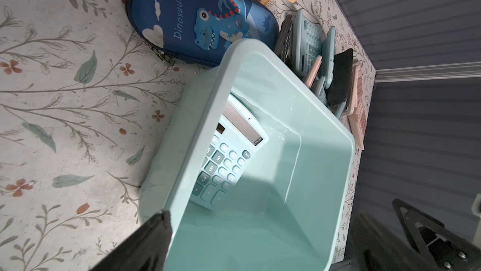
Q: Using the usual image convention with the origin at the top-left corner, which has a greater row index: the dinosaur pouch or the calculator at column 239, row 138?
A: The calculator.
Q: If a horizontal line swept down the image from its top edge, which would it touch first, the calculator or the dinosaur pouch?
A: The dinosaur pouch.
